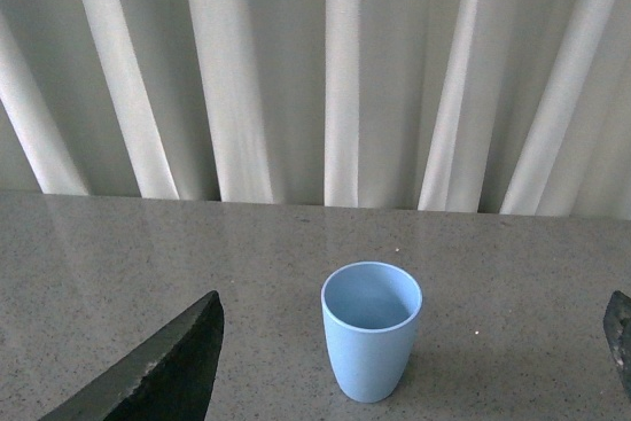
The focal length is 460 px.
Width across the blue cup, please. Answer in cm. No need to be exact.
7 centimeters

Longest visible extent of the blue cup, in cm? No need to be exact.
12 centimeters

